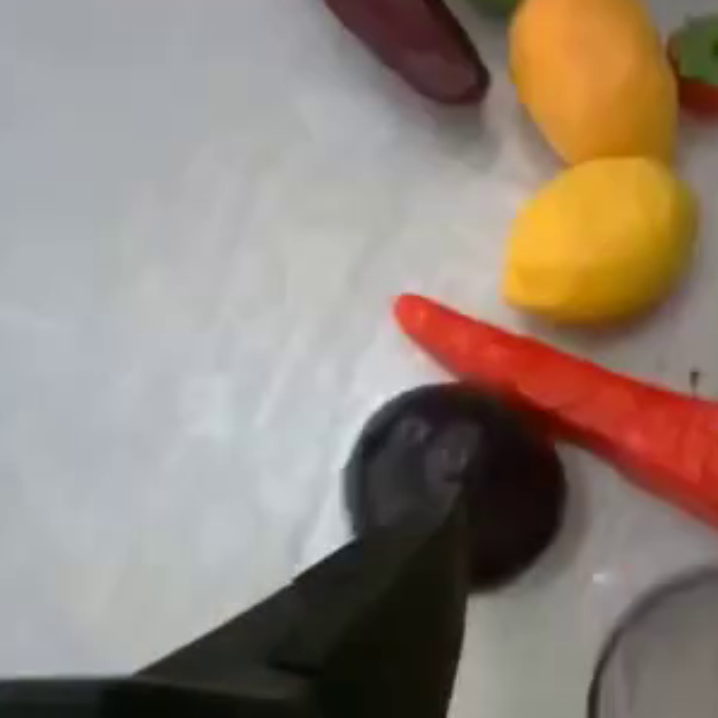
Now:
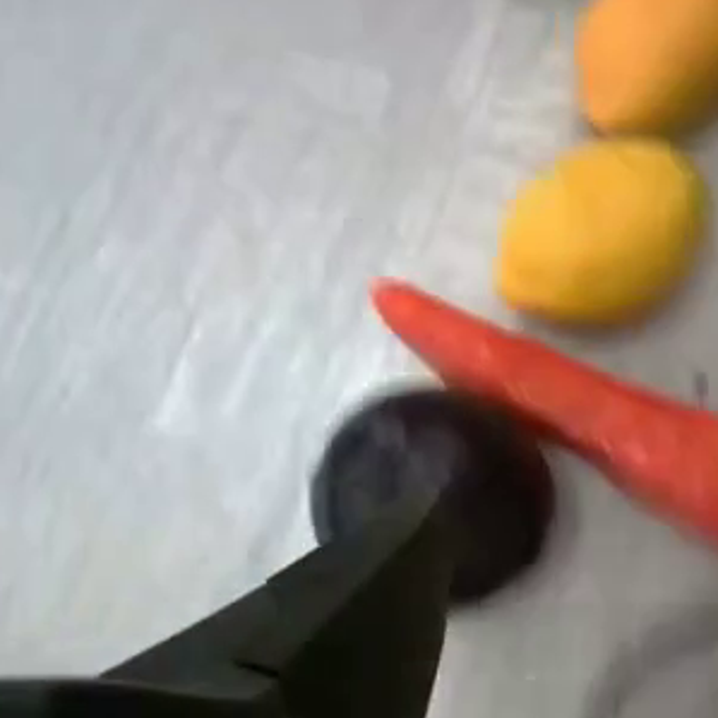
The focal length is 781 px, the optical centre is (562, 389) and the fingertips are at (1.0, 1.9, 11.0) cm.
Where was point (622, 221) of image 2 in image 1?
[617, 231]
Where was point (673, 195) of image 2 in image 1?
[661, 206]
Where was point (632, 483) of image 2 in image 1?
[635, 469]
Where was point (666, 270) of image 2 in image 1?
[659, 273]
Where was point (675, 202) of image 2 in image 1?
[663, 212]
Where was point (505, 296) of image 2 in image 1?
[512, 303]
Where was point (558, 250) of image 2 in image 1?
[559, 260]
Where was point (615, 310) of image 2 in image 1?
[614, 312]
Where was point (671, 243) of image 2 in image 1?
[663, 249]
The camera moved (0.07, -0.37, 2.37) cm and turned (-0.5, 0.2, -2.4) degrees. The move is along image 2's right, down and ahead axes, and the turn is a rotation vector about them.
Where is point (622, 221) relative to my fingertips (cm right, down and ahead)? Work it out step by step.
Match in image 1: (617, 231)
Lens distortion: small
Corrected for the turn = (617, 231) rotated by (0.5, -0.2, 2.4) degrees = (621, 226)
Disparity in y = 226 - 221 = 5 px, too small to triangulate
Depth by eye: about 23.1 cm
Right of the camera = (x - centre x) * depth / focal length = (622 - 562) * 23.1 / 781 = 1.8 cm
Down from the camera = (y - centre y) * depth / focal length = (221 - 389) * 23.1 / 781 = -5.0 cm
From the fingertips = (right, down, depth) - fingertips = (1.8, -5.0, 23.1) - (1.0, 1.9, 11.0) = (0.8, -6.9, 12.1) cm
Between the fingers? no
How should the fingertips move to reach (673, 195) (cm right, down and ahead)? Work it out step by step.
Match in image 1: (661, 206)
Lens distortion: small
Corrected for the turn = (661, 206) rotated by (0.5, -0.2, 2.4) degrees = (666, 203)
Disparity in y = 203 - 195 = 8 px, too small to triangulate
Depth by eye: about 23.1 cm
Right of the camera = (x - centre x) * depth / focal length = (673 - 562) * 23.1 / 781 = 3.3 cm
Down from the camera = (y - centre y) * depth / focal length = (195 - 389) * 23.1 / 781 = -5.7 cm
From the fingertips = (right, down, depth) - fingertips = (3.3, -5.7, 23.1) - (1.0, 1.9, 11.0) = (2.3, -7.6, 12.1) cm
Between the fingers? no
